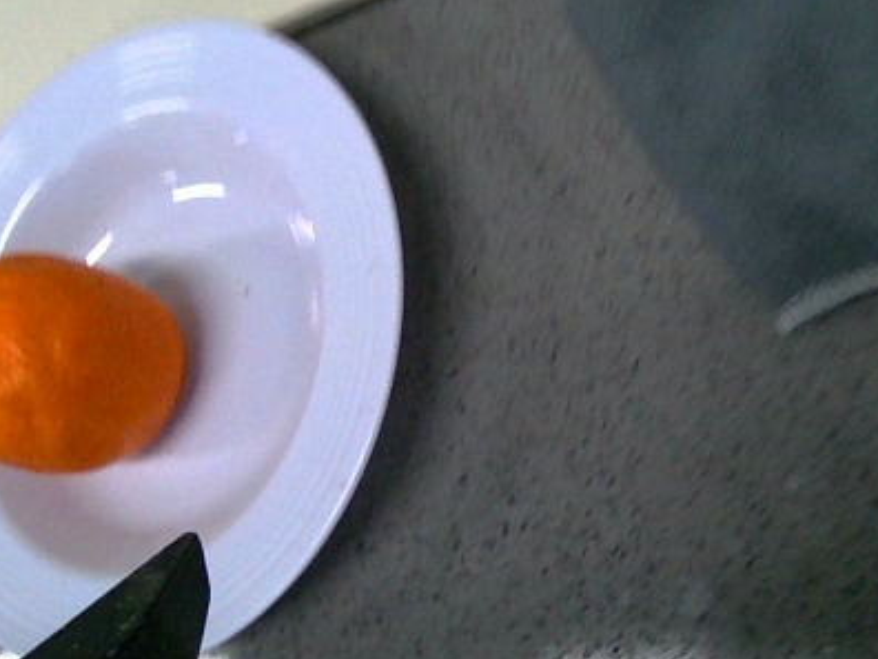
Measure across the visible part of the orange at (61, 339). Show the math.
Physical size ≈ 6.7 cm
Edges: (25, 468), (83, 264)
Apparent size = √((83 - 25)² + (468 - 264)²) = 212 px
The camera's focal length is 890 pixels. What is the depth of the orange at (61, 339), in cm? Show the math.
Depth = focal length · physical size / apparent size = 890 · 6.7 / 212 = 28.1 cm
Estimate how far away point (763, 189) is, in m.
0.24
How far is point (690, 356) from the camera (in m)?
0.24
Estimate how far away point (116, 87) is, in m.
0.33
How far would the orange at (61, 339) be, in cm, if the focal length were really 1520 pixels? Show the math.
Depth = focal length · physical size / apparent size = 1520 · 6.7 / 212 = 48.0 cm
